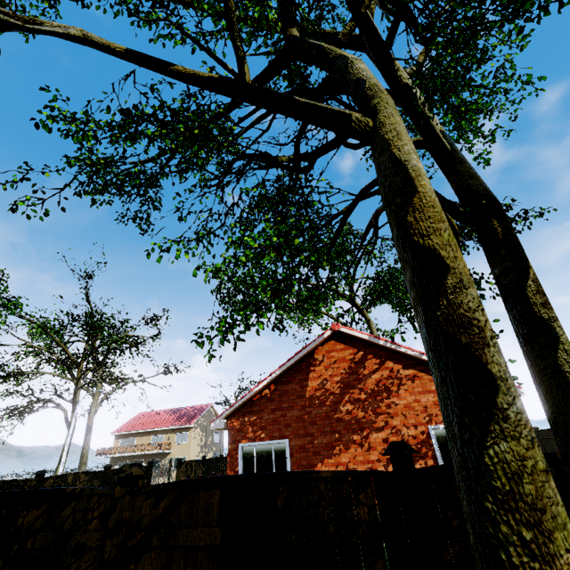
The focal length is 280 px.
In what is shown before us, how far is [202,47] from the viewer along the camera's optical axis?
6164 millimetres

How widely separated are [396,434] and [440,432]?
4.65ft

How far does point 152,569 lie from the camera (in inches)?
114

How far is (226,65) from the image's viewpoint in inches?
251

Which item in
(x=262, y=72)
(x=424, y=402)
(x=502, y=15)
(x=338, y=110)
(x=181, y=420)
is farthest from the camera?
(x=181, y=420)

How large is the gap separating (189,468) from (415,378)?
52.3ft

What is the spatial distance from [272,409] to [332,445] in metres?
2.66

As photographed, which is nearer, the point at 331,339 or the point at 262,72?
the point at 262,72

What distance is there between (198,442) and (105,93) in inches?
1796

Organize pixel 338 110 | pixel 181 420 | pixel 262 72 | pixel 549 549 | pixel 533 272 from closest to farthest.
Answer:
1. pixel 549 549
2. pixel 338 110
3. pixel 262 72
4. pixel 533 272
5. pixel 181 420

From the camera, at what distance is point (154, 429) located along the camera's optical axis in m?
41.2

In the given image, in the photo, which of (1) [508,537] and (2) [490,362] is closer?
(1) [508,537]

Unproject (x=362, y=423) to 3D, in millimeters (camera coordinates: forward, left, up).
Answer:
(10406, -2845, -5057)

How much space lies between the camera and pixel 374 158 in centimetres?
279

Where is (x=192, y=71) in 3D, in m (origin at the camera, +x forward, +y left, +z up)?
(3.74, 1.21, 2.80)

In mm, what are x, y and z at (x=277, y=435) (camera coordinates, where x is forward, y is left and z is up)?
(10977, 292, -5814)

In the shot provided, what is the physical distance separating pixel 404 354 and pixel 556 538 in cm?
1064

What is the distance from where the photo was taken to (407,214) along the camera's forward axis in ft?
6.83

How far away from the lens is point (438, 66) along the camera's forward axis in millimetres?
6297

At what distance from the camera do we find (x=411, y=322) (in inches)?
267

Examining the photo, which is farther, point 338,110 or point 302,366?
point 302,366

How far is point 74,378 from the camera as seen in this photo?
32500 millimetres

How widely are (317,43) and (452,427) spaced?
16.8ft
